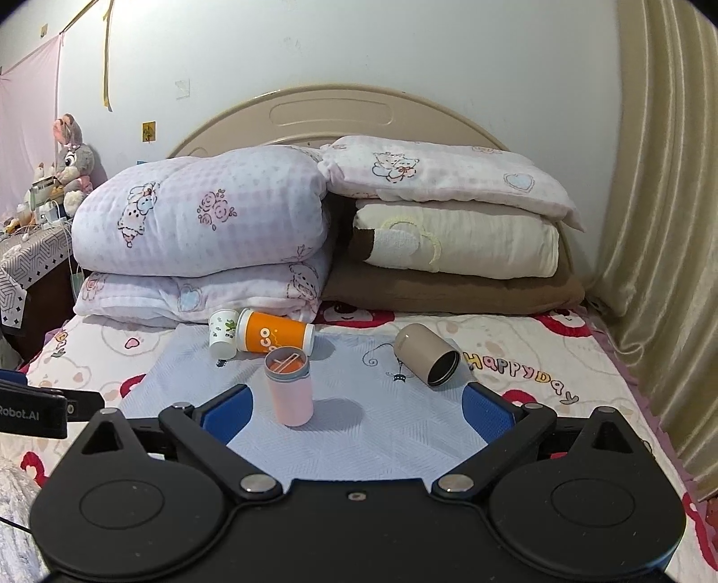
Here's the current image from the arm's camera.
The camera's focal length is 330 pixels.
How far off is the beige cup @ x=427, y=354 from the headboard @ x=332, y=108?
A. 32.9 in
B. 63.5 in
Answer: A
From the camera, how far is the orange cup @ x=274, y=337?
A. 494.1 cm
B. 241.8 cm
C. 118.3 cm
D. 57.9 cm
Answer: D
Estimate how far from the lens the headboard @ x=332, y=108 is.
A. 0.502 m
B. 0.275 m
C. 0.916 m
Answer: C
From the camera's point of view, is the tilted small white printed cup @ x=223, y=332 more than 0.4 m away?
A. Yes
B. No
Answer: A
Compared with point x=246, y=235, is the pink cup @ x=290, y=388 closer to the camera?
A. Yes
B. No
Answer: A
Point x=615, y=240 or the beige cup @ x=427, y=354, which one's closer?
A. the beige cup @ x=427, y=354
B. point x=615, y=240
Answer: A
